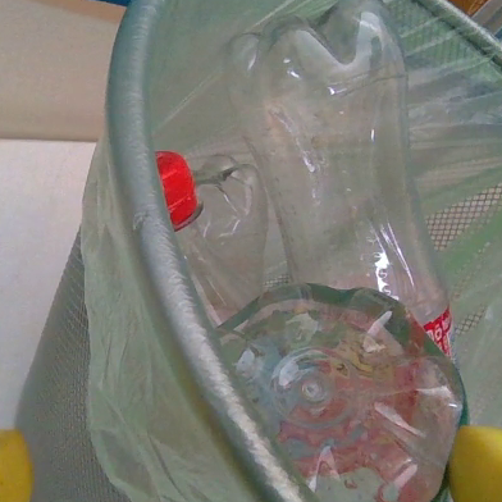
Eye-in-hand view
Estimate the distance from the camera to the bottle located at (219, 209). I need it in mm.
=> 225 millimetres
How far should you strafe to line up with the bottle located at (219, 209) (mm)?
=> 7 millimetres to the left
